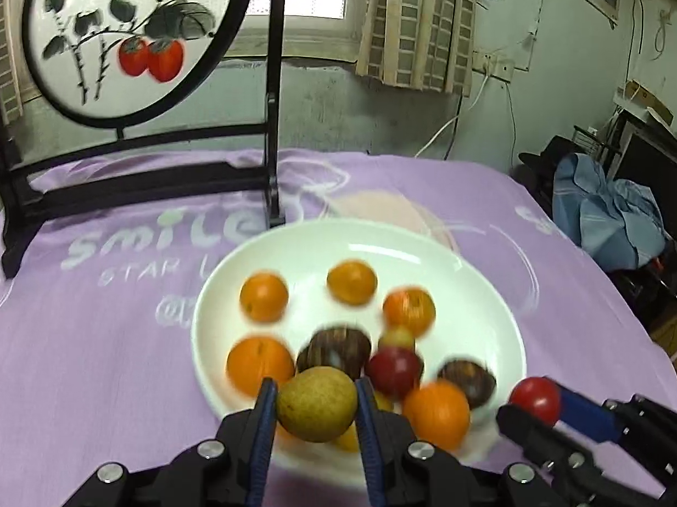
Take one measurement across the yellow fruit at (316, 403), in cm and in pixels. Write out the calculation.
Physical size ≈ 2.7 cm
Edge pixels: (316, 367), (316, 443)
Apparent size = 443 - 367 = 76 px
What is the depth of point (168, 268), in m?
0.29
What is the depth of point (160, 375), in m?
0.22
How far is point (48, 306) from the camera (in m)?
0.25
